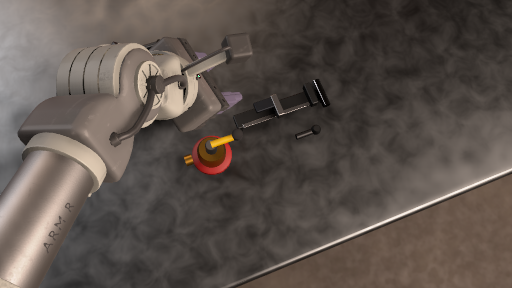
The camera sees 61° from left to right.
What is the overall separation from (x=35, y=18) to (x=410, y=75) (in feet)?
3.408

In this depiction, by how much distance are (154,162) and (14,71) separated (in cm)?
44.4

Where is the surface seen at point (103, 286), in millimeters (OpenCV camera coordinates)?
(-348, 326, 996)

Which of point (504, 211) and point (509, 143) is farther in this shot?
point (504, 211)

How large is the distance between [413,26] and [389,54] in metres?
0.123

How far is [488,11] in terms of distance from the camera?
1294mm

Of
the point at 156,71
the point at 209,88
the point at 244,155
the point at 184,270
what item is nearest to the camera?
the point at 156,71

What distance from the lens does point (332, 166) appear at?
1.119 metres

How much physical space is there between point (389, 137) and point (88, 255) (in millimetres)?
805

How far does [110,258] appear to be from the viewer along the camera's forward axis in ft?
3.329

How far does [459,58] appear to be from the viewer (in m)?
1.240

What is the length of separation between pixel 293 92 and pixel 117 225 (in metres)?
0.560

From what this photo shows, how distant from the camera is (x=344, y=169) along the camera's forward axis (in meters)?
1.119

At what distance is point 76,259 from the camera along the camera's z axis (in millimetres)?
1009

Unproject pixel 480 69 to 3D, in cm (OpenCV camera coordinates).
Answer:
(63.6, -21.1, 123.4)

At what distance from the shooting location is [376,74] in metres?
1.206

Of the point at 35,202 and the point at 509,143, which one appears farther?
the point at 509,143

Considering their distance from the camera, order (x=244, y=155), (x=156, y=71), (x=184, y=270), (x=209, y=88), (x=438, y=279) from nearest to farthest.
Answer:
(x=156, y=71)
(x=209, y=88)
(x=184, y=270)
(x=244, y=155)
(x=438, y=279)

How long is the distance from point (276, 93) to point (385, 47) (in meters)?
0.347

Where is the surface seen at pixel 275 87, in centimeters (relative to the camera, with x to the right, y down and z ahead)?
(5.2, -15.2, 117.2)

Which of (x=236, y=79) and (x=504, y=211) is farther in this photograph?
(x=504, y=211)

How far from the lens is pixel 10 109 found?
3.615ft

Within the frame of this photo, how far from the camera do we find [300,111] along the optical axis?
3.796 ft
